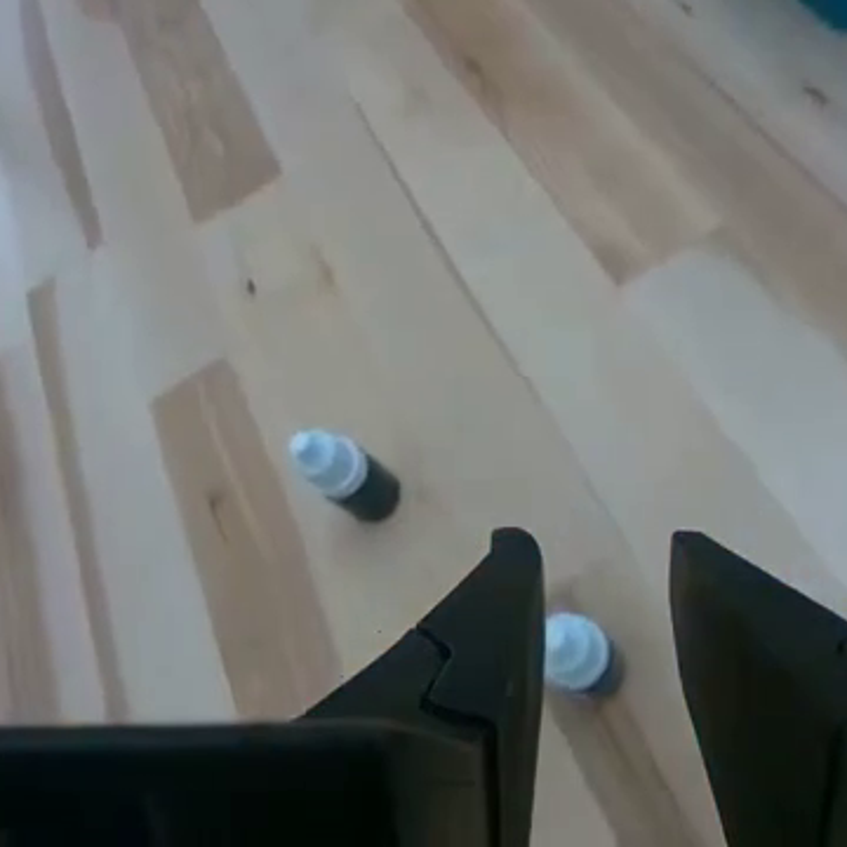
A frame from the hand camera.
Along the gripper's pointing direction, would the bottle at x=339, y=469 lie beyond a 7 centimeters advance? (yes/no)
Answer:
yes
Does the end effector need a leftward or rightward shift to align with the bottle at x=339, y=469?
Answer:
left
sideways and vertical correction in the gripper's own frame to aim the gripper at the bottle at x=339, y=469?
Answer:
6.8 centimeters left / 3.5 centimeters down
